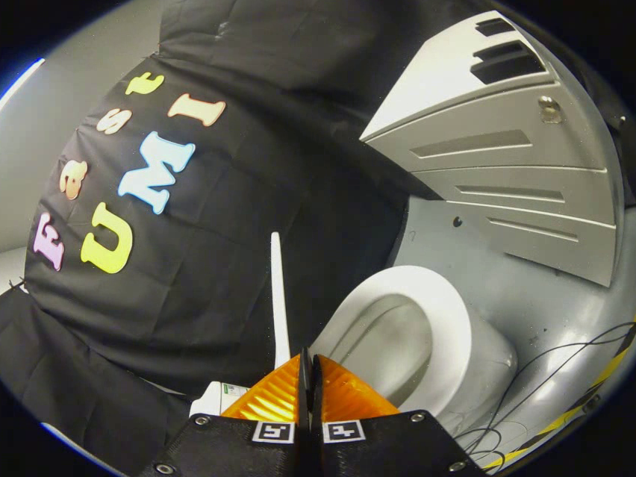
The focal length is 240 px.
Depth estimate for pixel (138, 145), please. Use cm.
85.2 cm
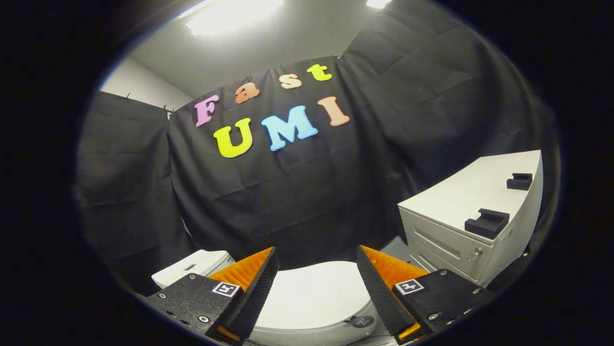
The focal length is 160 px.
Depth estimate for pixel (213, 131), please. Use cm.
110.0 cm
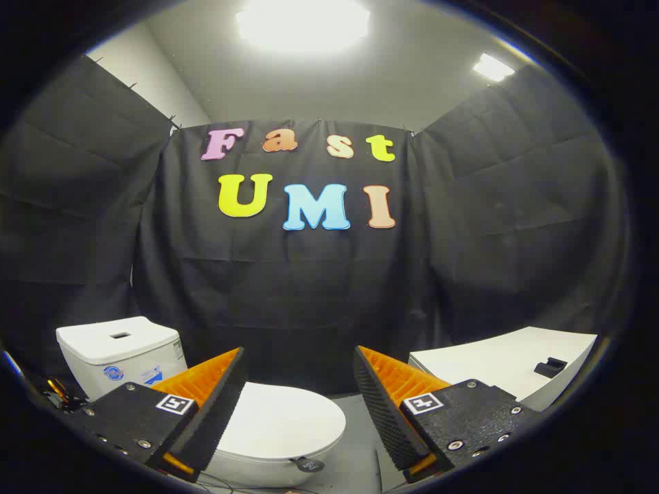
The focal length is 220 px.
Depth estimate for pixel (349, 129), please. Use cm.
132.5 cm
